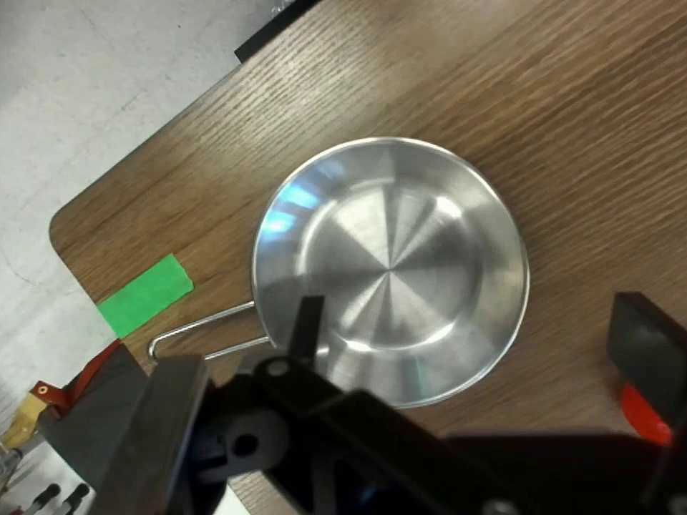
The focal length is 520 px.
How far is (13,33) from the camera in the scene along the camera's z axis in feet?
3.508

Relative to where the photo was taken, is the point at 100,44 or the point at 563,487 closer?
the point at 563,487

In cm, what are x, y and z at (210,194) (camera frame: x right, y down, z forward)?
(-7.4, -3.5, 30.0)

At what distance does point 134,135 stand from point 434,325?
936 mm

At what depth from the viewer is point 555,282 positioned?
0.274m

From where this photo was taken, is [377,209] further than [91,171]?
No

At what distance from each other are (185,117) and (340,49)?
9.2 centimetres

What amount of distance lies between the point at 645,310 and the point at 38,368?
133.3 centimetres

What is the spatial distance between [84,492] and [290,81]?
1268 mm

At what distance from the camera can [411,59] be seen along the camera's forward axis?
265 mm

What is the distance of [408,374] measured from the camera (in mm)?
288

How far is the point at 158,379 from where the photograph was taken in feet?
0.360

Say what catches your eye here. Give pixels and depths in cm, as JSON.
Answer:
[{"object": "pan", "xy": [387, 272], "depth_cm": 28.8}]

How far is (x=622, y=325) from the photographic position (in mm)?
150

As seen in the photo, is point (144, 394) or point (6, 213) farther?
point (6, 213)

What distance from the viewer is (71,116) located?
1.077 meters

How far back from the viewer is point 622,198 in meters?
0.259

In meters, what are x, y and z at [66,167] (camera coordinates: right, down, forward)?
(-0.554, -0.182, 1.099)
